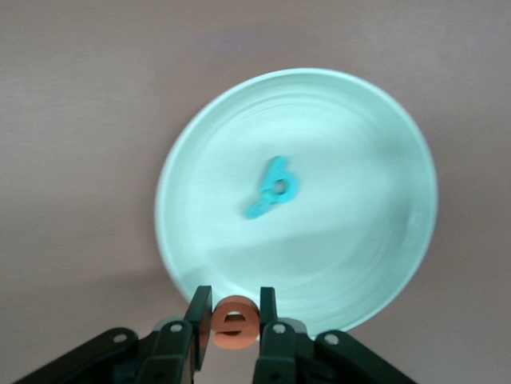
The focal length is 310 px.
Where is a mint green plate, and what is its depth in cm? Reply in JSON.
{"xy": [338, 250], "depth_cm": 24.8}
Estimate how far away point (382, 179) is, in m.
0.235
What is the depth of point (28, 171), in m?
0.214
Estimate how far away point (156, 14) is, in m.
0.203
